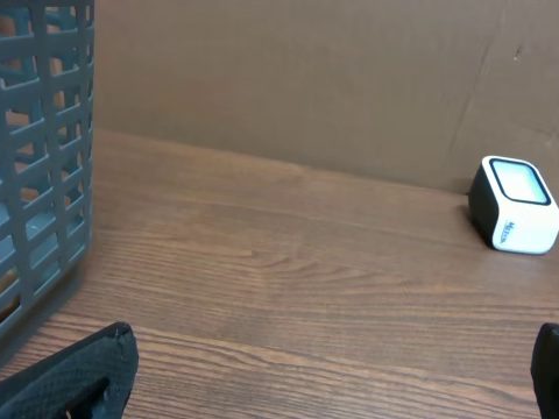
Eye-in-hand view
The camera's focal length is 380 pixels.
Question: How far must the jaws travel forward to reach the level of the white barcode scanner? Give it in cm.
Answer: Ignoring sideways offset, the white barcode scanner is ahead of the fingertips along the gripper's axis by 35.2 cm.

Question: Sideways distance, fingertips to the white barcode scanner? Give it in cm.
Answer: I need to move sideways to line up with the white barcode scanner, and the move is 23.6 cm to the right.

